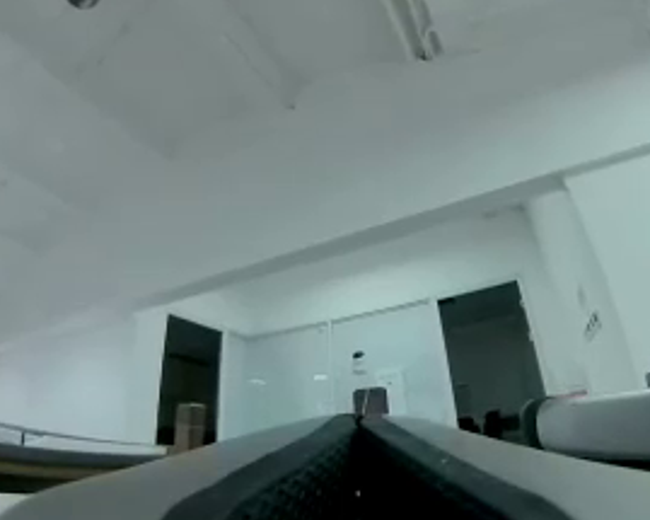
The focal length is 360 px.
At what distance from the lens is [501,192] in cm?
236.4

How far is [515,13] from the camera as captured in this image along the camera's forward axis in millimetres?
2618

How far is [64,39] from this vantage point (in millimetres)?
2824

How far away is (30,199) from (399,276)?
214.24 inches

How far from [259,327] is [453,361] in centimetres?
287.0

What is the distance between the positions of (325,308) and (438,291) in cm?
161.9

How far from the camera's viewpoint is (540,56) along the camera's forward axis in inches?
98.42

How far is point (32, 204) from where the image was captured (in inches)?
183.42

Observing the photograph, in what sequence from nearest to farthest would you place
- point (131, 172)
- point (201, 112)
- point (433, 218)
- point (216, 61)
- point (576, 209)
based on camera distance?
point (576, 209), point (433, 218), point (216, 61), point (201, 112), point (131, 172)

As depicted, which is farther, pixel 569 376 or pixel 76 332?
pixel 76 332

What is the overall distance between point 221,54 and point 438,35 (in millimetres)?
2010

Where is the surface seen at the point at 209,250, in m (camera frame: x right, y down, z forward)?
(-1.114, -0.088, 3.452)

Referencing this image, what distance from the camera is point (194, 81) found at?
343.3 cm

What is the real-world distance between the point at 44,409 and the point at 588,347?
22.794 ft

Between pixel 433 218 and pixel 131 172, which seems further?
pixel 131 172

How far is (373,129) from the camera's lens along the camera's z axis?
301.4 cm

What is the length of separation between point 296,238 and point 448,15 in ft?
7.720

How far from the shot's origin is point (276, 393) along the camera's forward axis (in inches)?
203.44

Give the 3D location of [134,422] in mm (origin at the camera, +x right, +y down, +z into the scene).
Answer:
(-2188, 1846, 3801)

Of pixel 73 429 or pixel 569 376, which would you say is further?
pixel 73 429

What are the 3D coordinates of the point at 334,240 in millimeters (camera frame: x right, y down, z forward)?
(75, -151, 2854)

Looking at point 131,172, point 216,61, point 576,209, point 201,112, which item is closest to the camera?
point 576,209

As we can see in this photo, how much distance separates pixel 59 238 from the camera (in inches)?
201.85
